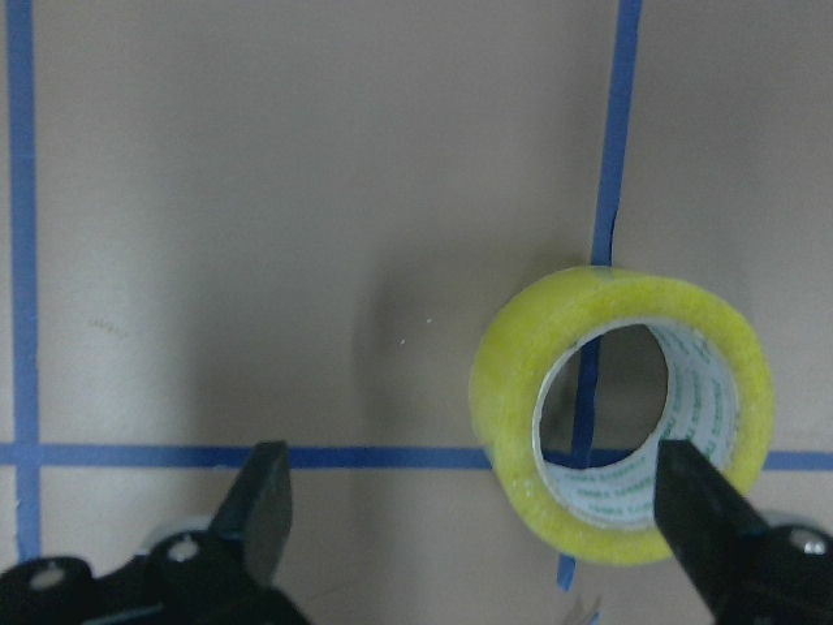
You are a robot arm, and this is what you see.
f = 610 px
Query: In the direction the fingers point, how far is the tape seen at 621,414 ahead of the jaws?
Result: 11.8 cm from the fingertips.
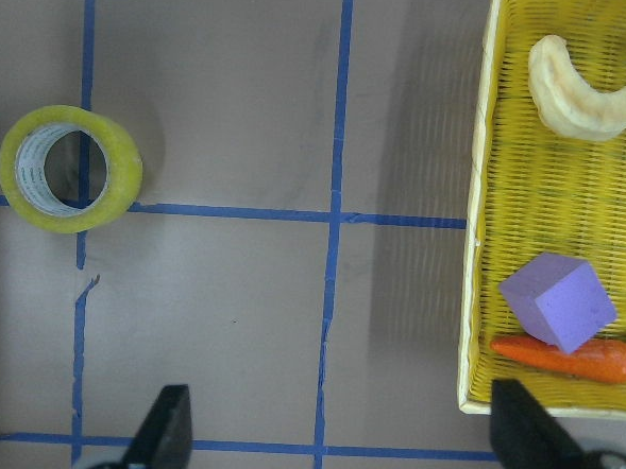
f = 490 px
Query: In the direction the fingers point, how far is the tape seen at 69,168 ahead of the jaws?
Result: 31.7 cm from the fingertips.
